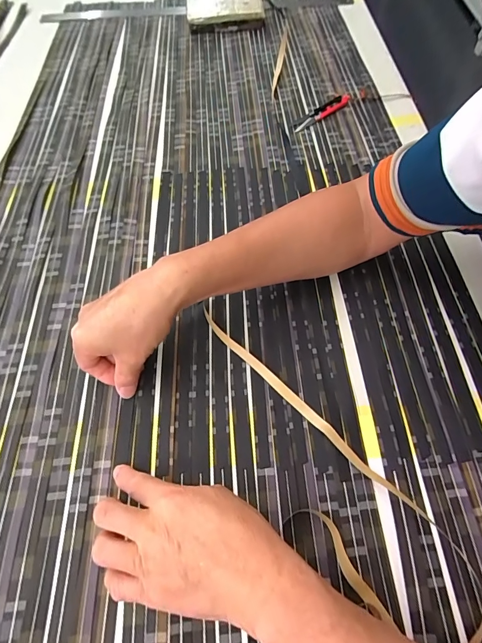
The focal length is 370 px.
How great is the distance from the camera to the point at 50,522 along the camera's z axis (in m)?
0.297

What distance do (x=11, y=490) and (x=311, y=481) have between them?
25.3 centimetres

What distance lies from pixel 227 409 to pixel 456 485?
0.202 m

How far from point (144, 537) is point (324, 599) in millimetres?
119

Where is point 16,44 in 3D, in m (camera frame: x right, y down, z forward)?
(-0.445, -0.549, 0.729)

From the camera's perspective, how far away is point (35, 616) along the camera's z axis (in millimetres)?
268

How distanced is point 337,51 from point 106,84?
0.407 m

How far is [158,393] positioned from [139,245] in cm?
18.8

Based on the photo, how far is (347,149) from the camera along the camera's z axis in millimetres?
519

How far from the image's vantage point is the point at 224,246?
313 mm

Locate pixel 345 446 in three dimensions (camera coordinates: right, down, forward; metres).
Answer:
(0.092, 0.109, 0.322)

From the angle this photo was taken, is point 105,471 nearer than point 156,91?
Yes

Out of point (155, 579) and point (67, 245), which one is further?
point (67, 245)

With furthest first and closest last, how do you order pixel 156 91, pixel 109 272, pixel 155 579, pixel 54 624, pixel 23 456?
pixel 156 91, pixel 109 272, pixel 23 456, pixel 54 624, pixel 155 579

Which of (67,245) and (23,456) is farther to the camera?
(67,245)

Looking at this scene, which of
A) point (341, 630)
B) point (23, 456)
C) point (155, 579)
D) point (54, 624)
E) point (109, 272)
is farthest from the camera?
point (109, 272)

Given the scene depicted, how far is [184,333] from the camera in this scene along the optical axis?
1.251 feet

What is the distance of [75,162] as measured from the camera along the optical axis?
1.714 feet

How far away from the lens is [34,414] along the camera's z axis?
1.122ft

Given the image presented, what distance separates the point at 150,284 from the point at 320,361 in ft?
0.597

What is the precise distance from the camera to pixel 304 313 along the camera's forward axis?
15.45 inches

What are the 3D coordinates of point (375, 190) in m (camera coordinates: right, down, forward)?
(0.125, -0.122, 0.343)

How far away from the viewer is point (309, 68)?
2.059ft
